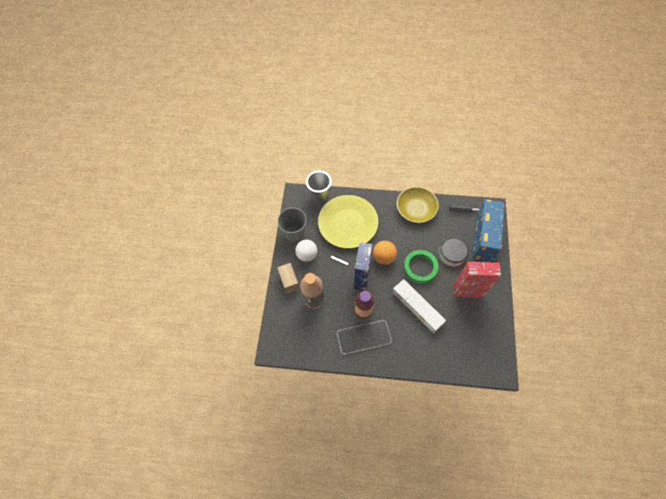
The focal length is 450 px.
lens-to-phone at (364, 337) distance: 1.3 m
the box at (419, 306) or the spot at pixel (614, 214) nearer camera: the box at (419, 306)
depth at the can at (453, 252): 1.4 m
